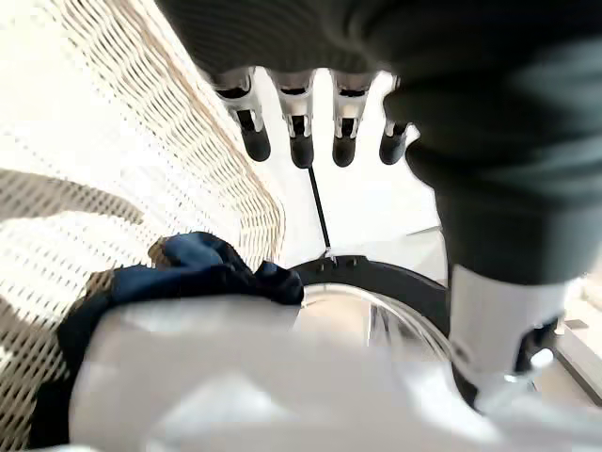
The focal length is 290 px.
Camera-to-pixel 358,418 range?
roughly 15.0 cm
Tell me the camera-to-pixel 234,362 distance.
roughly 16.3 cm
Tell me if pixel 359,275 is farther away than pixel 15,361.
yes
